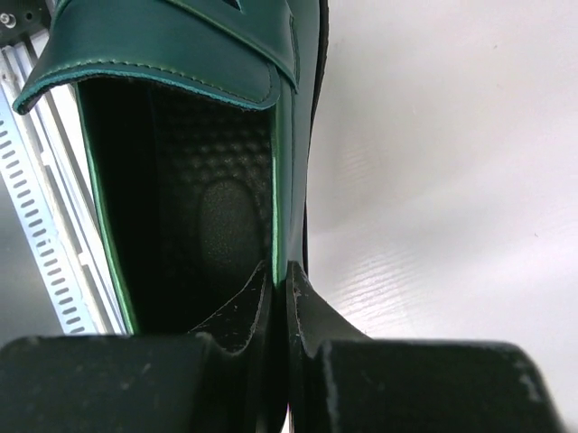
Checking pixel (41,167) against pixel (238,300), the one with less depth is pixel (238,300).
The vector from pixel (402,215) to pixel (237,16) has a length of 23.0 centimeters.
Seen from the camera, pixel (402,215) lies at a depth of 30.6 centimeters.
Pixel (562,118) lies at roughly 27.9 centimeters from the camera.
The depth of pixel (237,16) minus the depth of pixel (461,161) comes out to -17.6 centimeters.
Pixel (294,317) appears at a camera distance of 8.6 centimeters.
